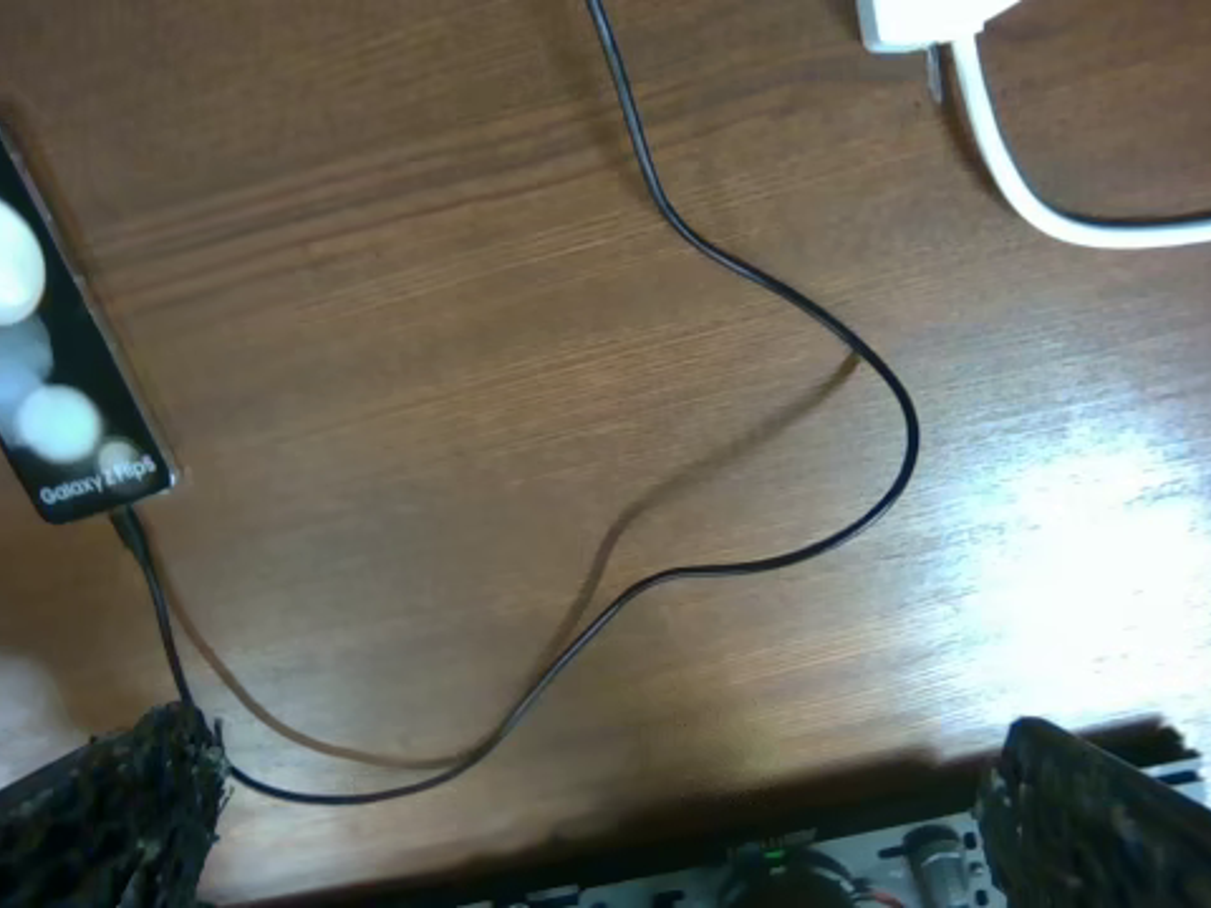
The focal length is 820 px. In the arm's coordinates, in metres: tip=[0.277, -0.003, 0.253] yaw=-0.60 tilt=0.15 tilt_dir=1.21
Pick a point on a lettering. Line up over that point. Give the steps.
Lettering: pixel (102, 477)
Going straight down, the gripper lands at: (636, 360)
Gap right in the picture ≈ -0.241 m
Gap up in the picture ≈ -0.055 m
Picture right, in the arm's axes = (cos(yaw), sin(yaw)) = (cos(-0.60), sin(-0.60)) = (0.825, -0.565)
Picture up, in the arm's axes = (-sin(yaw), cos(yaw)) = (0.565, 0.825)
Move = gap right · picture right + gap up · picture up = -0.241 · (0.825, -0.565) + (-0.055) · (0.565, 0.825) = (-0.230, 0.091) m
New position = tip + move = (0.277, -0.003) + (-0.230, 0.091) = (0.047, 0.088) m
Distance to move = √((-0.230)² + 0.091²) = 0.247 m
Lined up before moving (within 0.02 m)? 0.247 ≥ 0.02, so no
